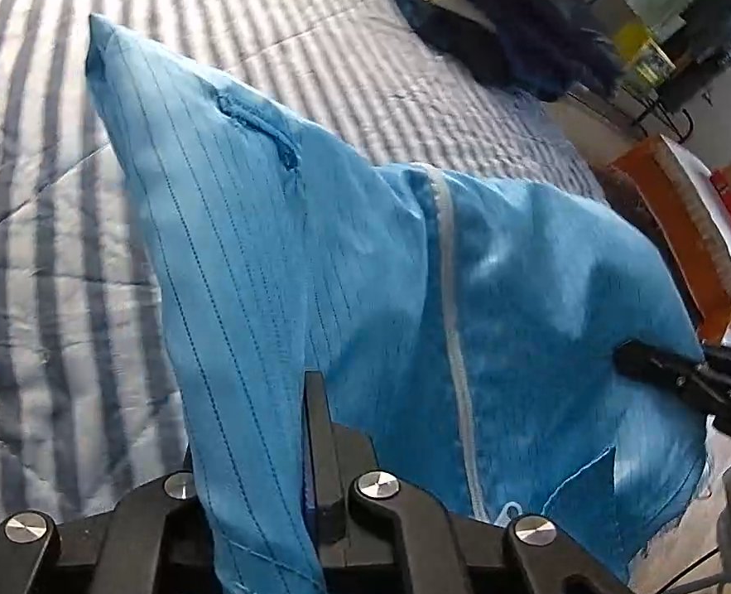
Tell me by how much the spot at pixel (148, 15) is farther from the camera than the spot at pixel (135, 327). By about 10.1 centimetres.
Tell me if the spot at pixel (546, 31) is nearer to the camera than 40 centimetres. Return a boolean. false
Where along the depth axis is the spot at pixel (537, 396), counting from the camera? I'd say 18.7 centimetres.
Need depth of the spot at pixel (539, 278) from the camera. That's 18.1 centimetres.
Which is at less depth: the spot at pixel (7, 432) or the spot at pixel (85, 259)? Should be the spot at pixel (7, 432).
